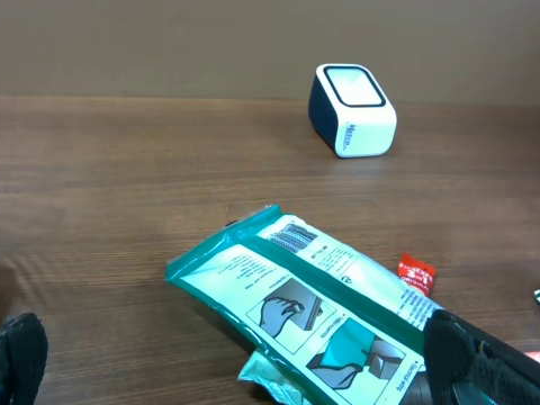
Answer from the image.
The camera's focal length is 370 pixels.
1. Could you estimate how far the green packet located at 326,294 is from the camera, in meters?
~0.26 meters.
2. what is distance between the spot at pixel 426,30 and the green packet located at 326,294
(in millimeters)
~549 millimeters.
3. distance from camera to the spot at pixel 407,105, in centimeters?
~69 centimeters.
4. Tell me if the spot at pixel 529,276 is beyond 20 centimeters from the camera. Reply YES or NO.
YES.
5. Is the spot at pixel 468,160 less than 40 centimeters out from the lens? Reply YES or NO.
NO.
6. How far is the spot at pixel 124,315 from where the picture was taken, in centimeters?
~27 centimeters.
